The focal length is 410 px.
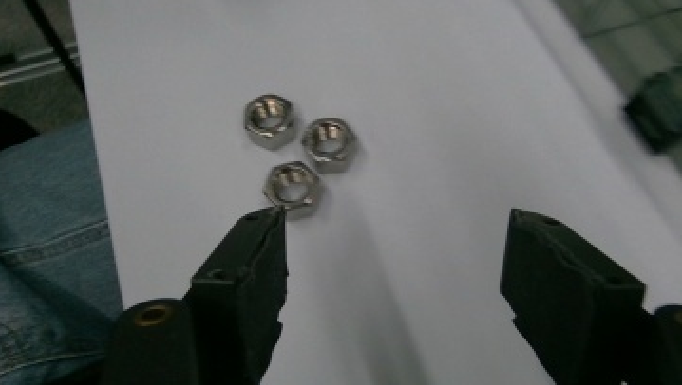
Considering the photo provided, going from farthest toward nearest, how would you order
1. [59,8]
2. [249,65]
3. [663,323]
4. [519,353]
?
[59,8] > [249,65] > [519,353] > [663,323]

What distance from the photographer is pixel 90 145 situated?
30.4 centimetres

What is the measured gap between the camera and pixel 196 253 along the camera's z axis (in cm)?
16.9

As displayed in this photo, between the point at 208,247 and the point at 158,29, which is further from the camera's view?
the point at 158,29

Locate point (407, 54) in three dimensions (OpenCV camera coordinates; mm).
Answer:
(33, -68, 203)

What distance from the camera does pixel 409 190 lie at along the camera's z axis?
0.571 ft

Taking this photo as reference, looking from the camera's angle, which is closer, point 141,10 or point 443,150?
point 443,150

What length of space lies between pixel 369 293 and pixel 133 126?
13.3cm

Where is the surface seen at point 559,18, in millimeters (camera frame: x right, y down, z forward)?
(111, -88, 207)

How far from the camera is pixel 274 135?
7.08 inches

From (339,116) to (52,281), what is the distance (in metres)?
0.223

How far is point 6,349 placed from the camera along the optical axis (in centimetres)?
23.8

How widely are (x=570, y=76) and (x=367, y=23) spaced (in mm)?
102

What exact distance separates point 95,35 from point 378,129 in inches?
6.21

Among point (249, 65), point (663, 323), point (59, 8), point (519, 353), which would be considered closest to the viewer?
point (663, 323)

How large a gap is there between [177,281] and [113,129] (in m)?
0.083

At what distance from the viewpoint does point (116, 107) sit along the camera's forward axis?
0.201m

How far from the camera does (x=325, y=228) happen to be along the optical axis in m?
0.169

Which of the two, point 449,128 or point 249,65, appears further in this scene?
point 249,65

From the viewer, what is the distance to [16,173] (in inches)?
11.39

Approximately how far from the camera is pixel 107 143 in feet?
0.632

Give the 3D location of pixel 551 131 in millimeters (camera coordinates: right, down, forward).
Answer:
(94, -27, 181)

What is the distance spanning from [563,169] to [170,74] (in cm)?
18.8
